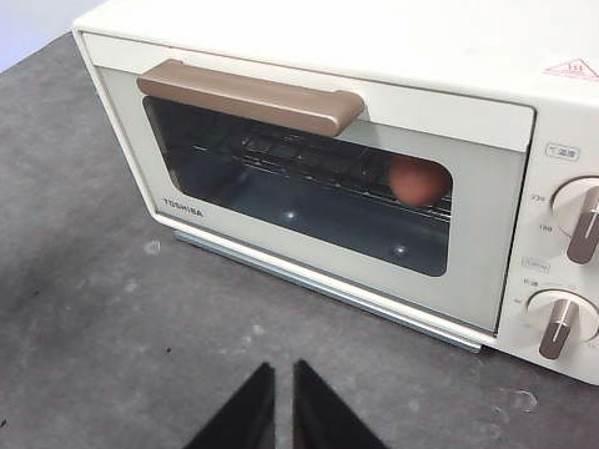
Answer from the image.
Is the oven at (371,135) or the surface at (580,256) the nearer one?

the surface at (580,256)

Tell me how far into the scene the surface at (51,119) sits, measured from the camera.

~69.9 cm

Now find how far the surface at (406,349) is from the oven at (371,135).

~16.8 cm

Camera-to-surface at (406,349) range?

~39.3 cm

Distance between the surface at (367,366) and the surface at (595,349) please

~14.0 cm

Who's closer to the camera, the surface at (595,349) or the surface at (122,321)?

the surface at (595,349)

